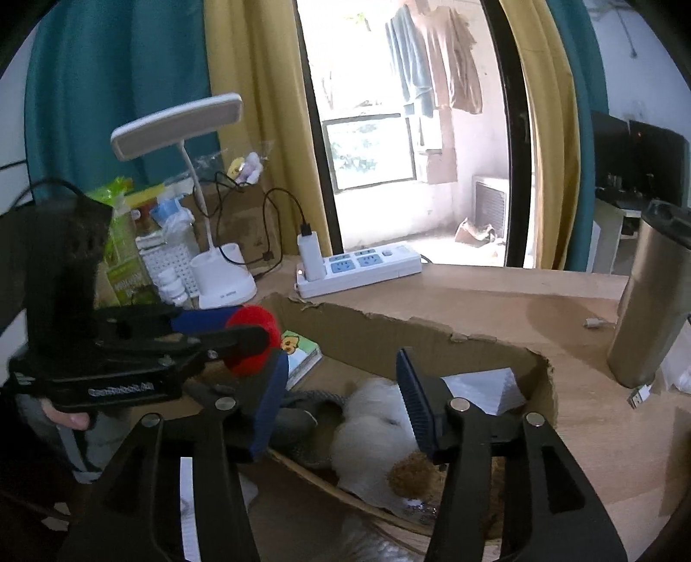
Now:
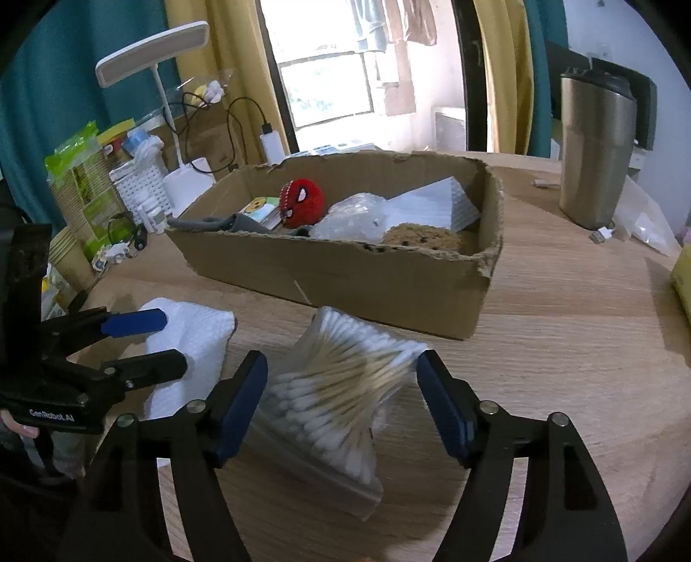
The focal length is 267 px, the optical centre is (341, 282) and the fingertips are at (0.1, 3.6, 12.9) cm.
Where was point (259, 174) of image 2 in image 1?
[292, 307]
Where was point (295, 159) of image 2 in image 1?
[334, 307]
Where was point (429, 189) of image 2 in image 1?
[481, 378]
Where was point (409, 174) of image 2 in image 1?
[463, 357]
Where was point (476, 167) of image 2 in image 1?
[535, 360]
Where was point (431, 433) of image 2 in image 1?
out of view
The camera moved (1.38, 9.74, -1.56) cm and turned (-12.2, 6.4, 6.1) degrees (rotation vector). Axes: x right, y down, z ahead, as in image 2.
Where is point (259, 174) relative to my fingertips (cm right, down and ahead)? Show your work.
Same point in image 1: (292, 307)
Lens distortion: too large to triangulate
Estimated depth: about 27.2 cm
Right of the camera: about -9.2 cm
Down from the camera: about -12.2 cm
From the fingertips = (right, down, depth) - fingertips = (-9.2, -12.2, 27.2) - (0.1, 3.6, 12.9) = (-9.3, -15.8, 14.3) cm
Between the fingers? no
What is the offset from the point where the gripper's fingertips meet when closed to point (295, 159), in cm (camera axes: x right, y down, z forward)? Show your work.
Same point in image 1: (334, 307)
Lens distortion: too large to triangulate
Estimated depth: about 24.5 cm
Right of the camera: about -4.6 cm
Down from the camera: about -12.3 cm
From the fingertips = (right, down, depth) - fingertips = (-4.6, -12.3, 24.5) - (0.1, 3.6, 12.9) = (-4.7, -15.9, 11.6) cm
Between the fingers? no
